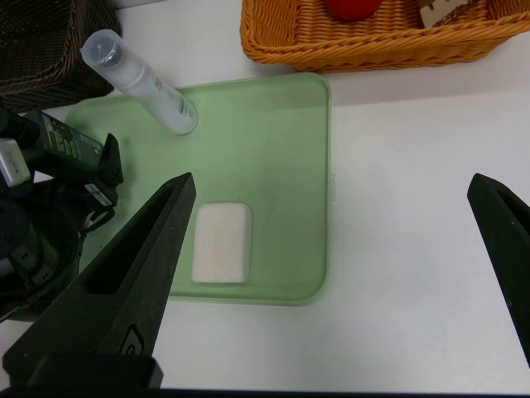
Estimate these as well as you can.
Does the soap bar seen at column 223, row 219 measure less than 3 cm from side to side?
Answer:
No.
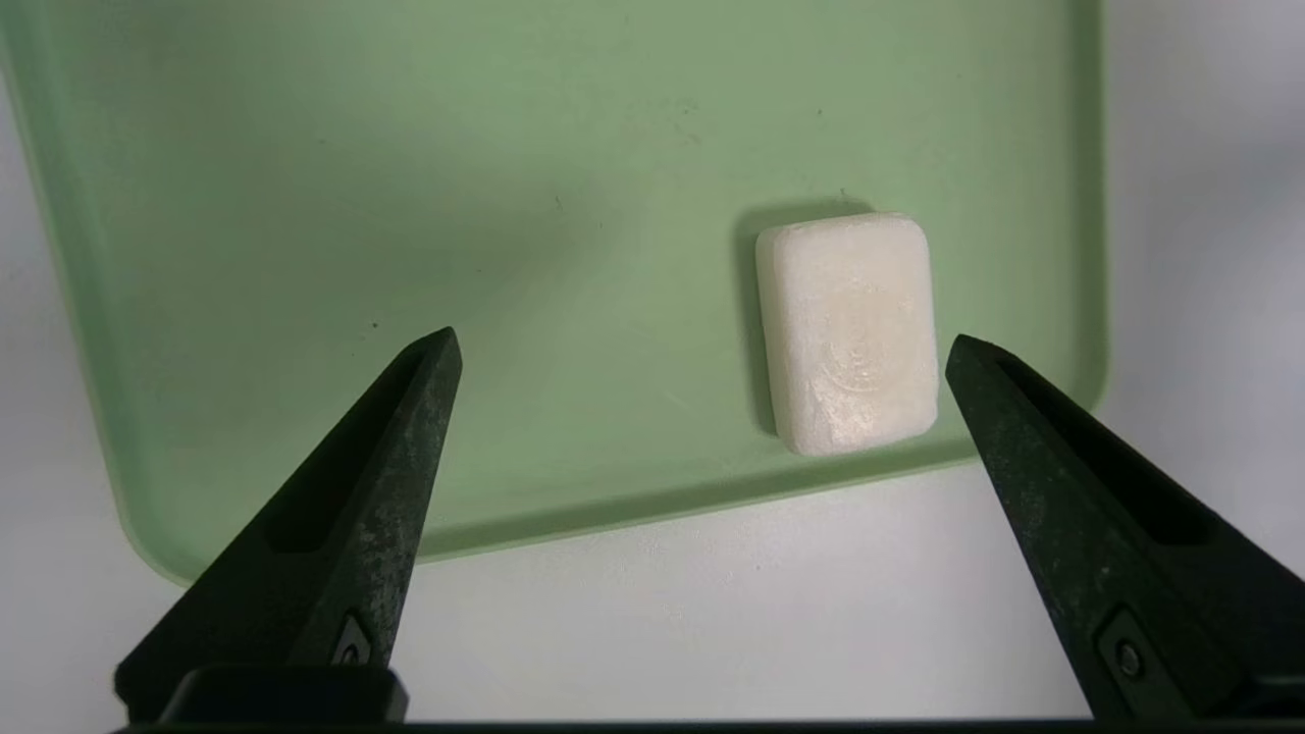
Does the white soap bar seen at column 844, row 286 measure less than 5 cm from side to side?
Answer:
No.
